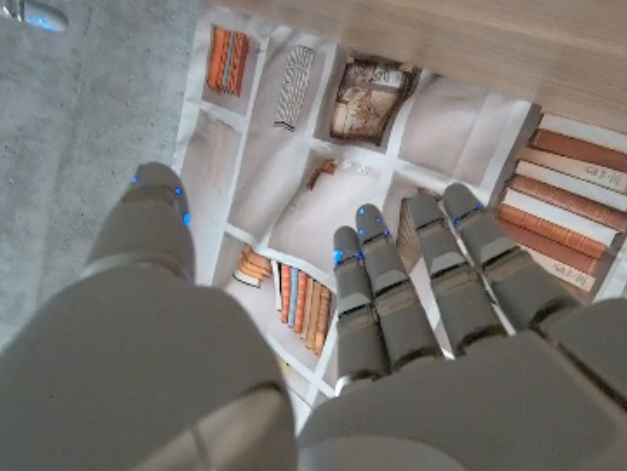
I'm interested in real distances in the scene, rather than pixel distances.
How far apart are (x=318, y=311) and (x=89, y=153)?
1.917 ft

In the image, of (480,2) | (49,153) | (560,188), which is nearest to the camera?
(480,2)

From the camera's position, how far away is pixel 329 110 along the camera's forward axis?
653 mm

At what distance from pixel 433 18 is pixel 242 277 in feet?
1.787

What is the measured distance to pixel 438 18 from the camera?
363mm

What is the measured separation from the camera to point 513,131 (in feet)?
1.511

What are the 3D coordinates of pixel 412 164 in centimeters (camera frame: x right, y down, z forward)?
(14.5, -9.3, 55.2)

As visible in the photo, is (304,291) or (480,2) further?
(304,291)

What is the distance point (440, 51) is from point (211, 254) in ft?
1.945

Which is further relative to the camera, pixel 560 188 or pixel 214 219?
pixel 214 219

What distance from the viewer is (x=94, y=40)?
0.832 m

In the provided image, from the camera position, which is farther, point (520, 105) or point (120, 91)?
point (120, 91)

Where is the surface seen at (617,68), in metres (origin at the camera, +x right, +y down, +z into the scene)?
(0.234, -0.118, 0.278)

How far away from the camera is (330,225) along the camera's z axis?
0.644m

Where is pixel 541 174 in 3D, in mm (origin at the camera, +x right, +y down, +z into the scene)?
(271, -67, 432)

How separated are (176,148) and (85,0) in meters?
0.281

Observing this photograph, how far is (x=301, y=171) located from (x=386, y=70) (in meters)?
0.204

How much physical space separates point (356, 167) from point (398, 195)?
0.081m

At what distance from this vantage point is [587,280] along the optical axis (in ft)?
1.268

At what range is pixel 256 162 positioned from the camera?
0.775 m

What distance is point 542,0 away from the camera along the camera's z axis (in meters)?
0.255

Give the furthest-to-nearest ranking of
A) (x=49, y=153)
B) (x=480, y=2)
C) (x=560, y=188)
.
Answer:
(x=49, y=153) > (x=560, y=188) > (x=480, y=2)

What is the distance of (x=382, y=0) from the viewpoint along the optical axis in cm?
39.5
